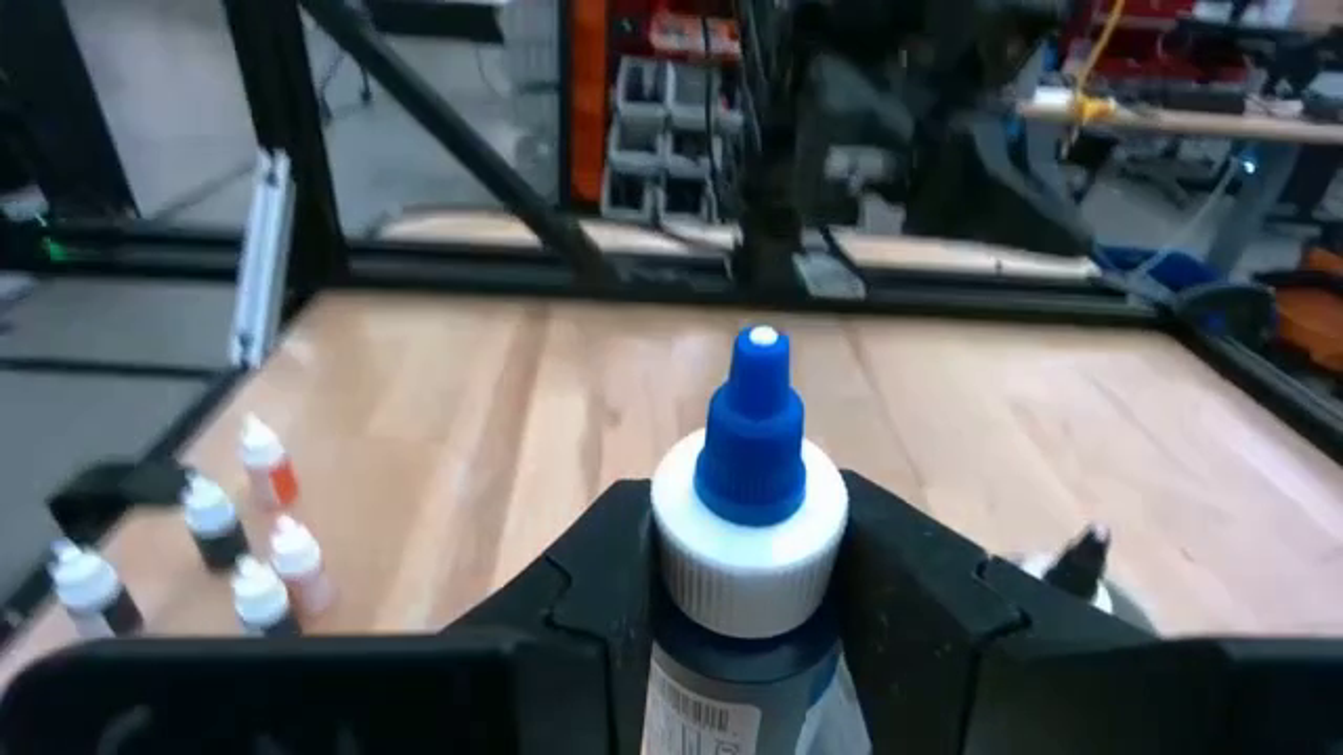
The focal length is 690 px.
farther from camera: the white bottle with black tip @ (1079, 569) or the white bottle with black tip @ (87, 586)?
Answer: the white bottle with black tip @ (87, 586)
